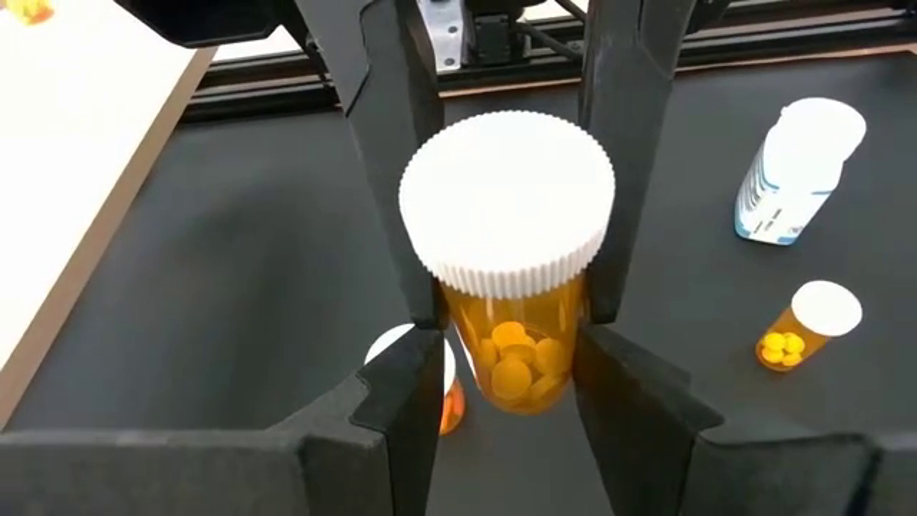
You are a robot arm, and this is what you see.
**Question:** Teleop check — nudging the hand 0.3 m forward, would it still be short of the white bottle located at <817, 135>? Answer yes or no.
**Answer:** no

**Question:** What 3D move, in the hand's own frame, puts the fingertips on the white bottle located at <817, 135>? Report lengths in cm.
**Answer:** Shift 18.2 cm to the right, 3.5 cm up and 16.2 cm forward.

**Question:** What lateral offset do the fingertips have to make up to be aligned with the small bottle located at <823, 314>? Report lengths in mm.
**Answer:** 161 mm to the right, roughly.

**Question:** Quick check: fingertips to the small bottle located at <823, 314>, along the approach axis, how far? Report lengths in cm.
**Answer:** 10.1 cm along the approach axis.

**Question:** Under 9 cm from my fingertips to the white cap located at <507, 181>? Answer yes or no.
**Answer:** yes

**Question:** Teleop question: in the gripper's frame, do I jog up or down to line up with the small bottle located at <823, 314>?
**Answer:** In the gripper's frame, pointing straight at the small bottle located at <823, 314> requires the gripper to move down.

